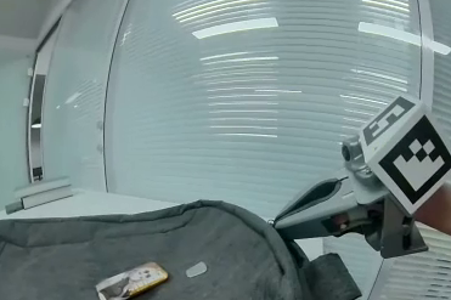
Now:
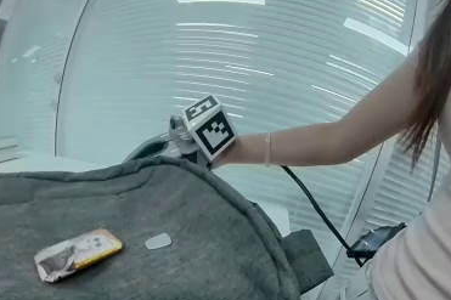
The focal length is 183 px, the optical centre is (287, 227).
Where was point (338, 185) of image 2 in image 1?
hidden
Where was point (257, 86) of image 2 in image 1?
[285, 106]
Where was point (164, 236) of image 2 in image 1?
[201, 264]
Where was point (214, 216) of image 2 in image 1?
[246, 243]
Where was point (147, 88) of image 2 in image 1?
[185, 121]
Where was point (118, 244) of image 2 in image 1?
[164, 275]
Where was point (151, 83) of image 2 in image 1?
[188, 116]
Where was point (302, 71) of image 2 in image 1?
[326, 83]
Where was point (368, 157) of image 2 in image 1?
hidden
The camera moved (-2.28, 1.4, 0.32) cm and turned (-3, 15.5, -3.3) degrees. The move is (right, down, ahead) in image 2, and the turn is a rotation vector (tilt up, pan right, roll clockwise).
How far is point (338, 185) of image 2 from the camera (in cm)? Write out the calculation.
In image 1: hidden, so can't triangulate
Depth ≈ 49.1 cm
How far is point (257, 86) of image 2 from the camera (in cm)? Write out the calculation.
In image 1: (285, 106)
Lens distortion: too large to triangulate
Depth ≈ 38.8 cm
